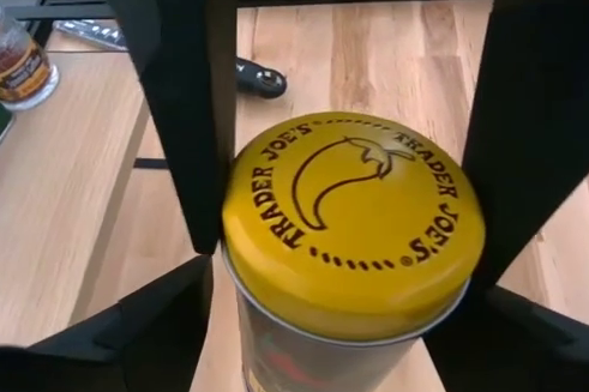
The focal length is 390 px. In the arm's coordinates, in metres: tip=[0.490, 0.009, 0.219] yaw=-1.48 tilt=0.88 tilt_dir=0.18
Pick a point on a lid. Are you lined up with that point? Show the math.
Lid: pixel (354, 223)
Going straight down, the gripper lands at: (314, 273)
Gap right in the image ~ 0.008 m
Gap up in the image ~ -0.010 m (as if seen from straight overhead; perspective puts the point's pixel above the landing spot)
Image right, in the arm's axes = (cos(yaw), sin(yaw)) = (cos(-1.48), sin(-1.48)) = (0.091, -0.996)
Image up, in the arm's axes = (-sin(yaw), cos(yaw)) = (0.996, 0.091)
Move = gap right * image right + gap up * image up = 0.008 * (0.091, -0.996) + (-0.010) * (0.996, 0.091) = (-0.009, -0.009) m
Goal = tip + move = (0.490, 0.009) + (-0.009, -0.009) = (0.481, 0.000) m
Distance to move = sqrt((-0.009)**2 + (-0.009)**2) = 0.013 m
Lined up (within 0.02 m)? 0.013 < 0.02, so yes
